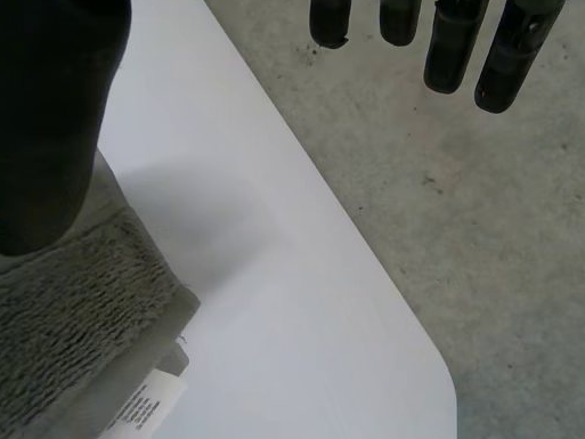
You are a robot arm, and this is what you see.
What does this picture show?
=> It shows a grey textured cloth with a white tag on a white surface, with black gripper fingers at the top of the view.
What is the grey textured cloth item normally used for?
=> A cloth like this is normally used for wiping, drying or cleaning.
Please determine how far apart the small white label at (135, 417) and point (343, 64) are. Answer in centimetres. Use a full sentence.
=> The distance of the small white label at (135, 417) from point (343, 64) is about 43.3cm.
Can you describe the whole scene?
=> A white table with a rounded corner stands over a grey, speckled floor. A grey textured fabric item with a printed white tag lies at the left side of the table. Black robotic fingers reach in from the top edge, and a dark rounded shape covers the upper left.
